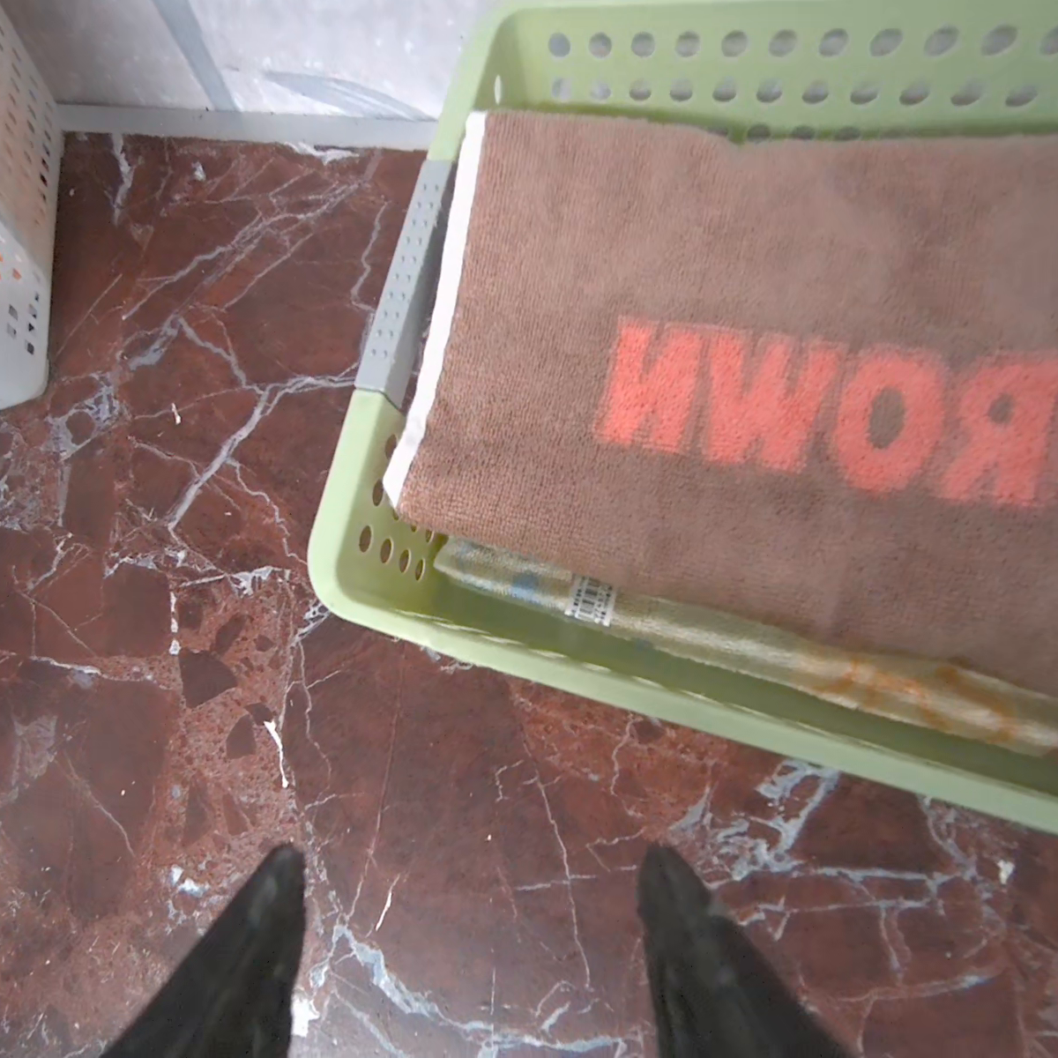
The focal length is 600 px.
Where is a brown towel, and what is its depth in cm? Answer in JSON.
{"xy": [918, 398], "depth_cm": 16.8}
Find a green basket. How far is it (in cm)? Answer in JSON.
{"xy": [847, 68], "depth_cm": 19.6}
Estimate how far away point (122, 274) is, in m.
0.340
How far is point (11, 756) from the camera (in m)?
0.284
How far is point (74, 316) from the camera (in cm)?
34.1
